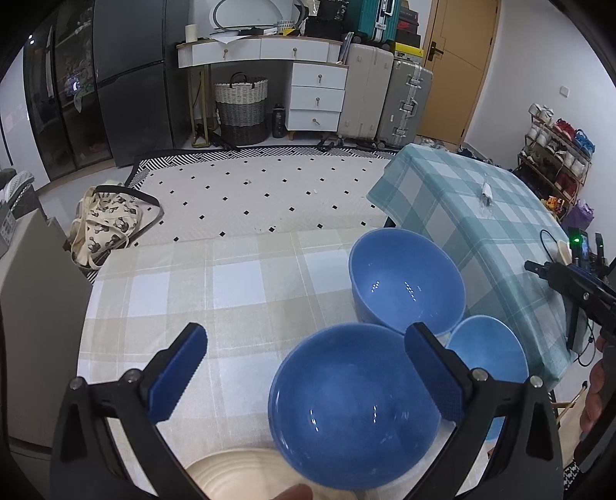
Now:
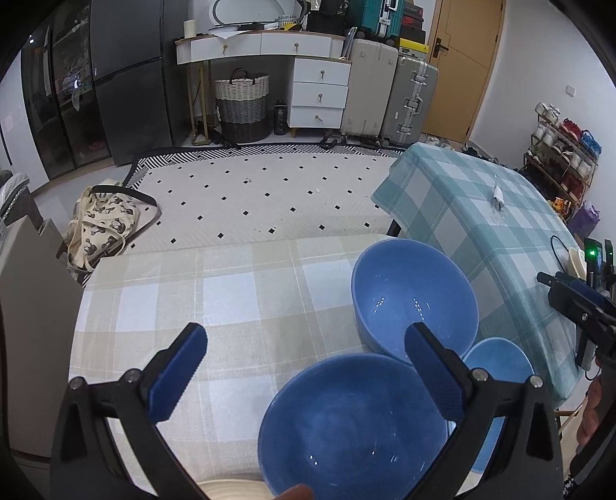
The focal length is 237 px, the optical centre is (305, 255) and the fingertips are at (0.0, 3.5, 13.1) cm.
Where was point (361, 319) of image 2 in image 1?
[360, 297]
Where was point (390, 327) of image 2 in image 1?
[386, 308]
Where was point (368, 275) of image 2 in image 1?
[364, 260]
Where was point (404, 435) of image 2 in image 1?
[402, 406]
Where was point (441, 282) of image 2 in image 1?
[432, 269]
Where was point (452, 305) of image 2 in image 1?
[442, 288]
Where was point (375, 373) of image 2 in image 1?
[372, 343]
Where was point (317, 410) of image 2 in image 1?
[318, 379]
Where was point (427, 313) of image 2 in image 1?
[420, 296]
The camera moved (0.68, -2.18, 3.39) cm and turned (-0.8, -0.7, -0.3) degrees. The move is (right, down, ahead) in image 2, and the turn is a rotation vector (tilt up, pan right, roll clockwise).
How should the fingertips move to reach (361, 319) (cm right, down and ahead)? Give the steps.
Same point in image 1: (360, 297)
Lens distortion: too large to triangulate
Depth ~ 21.0 cm
Right of the camera ~ 5.2 cm
Down from the camera ~ 6.0 cm
From the fingertips = (right, down, depth) - fingertips = (5.2, 6.0, 21.0) - (0.0, 3.5, 13.1) = (5.2, 2.5, 7.9) cm
Would the fingertips close on that exact spot? no
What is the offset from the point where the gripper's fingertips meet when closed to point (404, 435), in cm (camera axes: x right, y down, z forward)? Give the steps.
Same point in image 1: (402, 406)
Lens distortion: too large to triangulate
Depth ~ 17.4 cm
Right of the camera ~ 10.2 cm
Down from the camera ~ 18.6 cm
From the fingertips = (right, down, depth) - fingertips = (10.2, 18.6, 17.4) - (0.0, 3.5, 13.1) = (10.2, 15.1, 4.3) cm
Would the fingertips close on that exact spot? no
